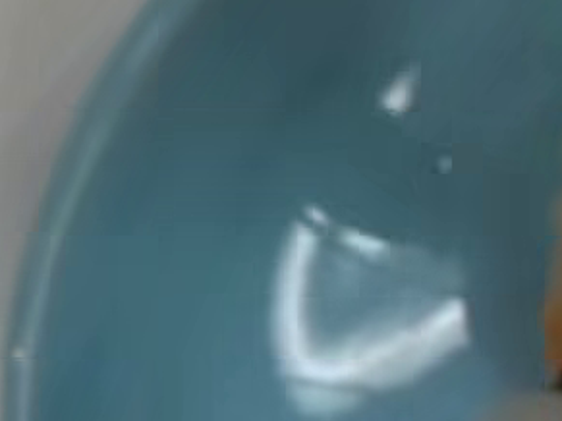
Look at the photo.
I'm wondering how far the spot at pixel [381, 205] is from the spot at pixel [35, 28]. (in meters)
My estimate is 0.053 m.
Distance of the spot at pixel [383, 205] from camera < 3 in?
no
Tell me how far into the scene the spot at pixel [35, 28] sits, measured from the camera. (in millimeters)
I'd estimate 158 mm.
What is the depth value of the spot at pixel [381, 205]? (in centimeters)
17.5 cm from the camera.
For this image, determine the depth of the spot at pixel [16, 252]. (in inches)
6.7 in from the camera.
